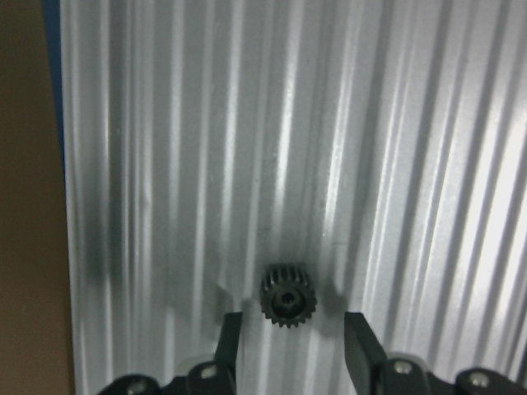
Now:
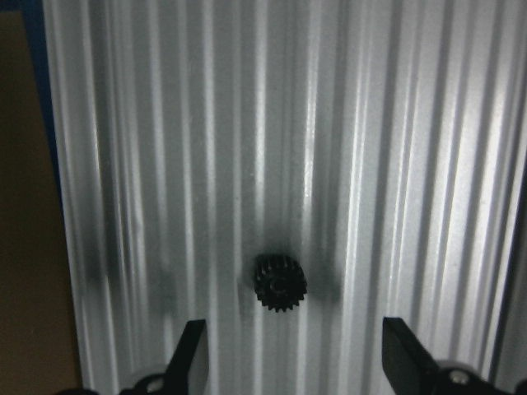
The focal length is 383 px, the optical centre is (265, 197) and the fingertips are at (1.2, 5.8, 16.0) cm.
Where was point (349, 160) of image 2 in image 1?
[383, 146]
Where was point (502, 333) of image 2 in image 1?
out of view
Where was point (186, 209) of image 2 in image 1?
[199, 188]
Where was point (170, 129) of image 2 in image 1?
[188, 98]
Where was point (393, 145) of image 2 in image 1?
[432, 133]
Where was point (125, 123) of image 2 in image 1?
[140, 87]
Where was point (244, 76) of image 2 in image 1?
[275, 43]
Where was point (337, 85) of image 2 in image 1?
[377, 61]
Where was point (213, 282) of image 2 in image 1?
[223, 272]
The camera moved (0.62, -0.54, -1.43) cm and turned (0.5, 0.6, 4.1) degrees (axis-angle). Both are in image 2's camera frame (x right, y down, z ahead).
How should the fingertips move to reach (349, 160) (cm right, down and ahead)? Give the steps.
Match in image 1: (383, 146)
Lens distortion: small
Corrected for the turn = (383, 146) rotated by (-0.5, -0.6, -4.1) degrees = (375, 141)
Shift in x = 375 - 349 = 26 px
Pixels from centre = 375 - 265 = 110 px
Depth = (focal length × move right - pixels from centre × move ahead) / shift = (383 × 0.62 - 110 × (-1.43)) / 26 = (237.46 - (-157.3)) / 26 = 394.76 / 26 = 15.2 cm
Right of the camera = (x - centre x) × depth / focal length = (349 - 265) × 15.2 / 383 = 3.3 cm
Down from the camera = (y - centre y) × depth / focal length = (160 - 197) × 15.2 / 383 = -1.5 cm
From the fingertips = (right, down, depth) - fingertips = (3.3, -1.5, 15.2) - (1.2, 5.8, 16.0) = (2.1, -7.3, -0.8) cm
Is that point where the fingertips would close? no
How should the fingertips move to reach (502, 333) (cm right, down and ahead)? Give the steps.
Match in image 1: out of view, so can't triangulate
Depth ≈ 17.6 cm
Right of the camera = (x - centre x) × depth / focal length = (502 - 265) × 17.6 / 383 = 10.9 cm
Down from the camera = (y - centre y) × depth / focal length = (333 - 197) × 17.6 / 383 = 6.2 cm
From the fingertips = (right, down, depth) - fingertips = (10.9, 6.2, 17.6) - (1.2, 5.8, 16.0) = (9.7, 0.4, 1.6) cm
Is that point where the fingertips would close? no
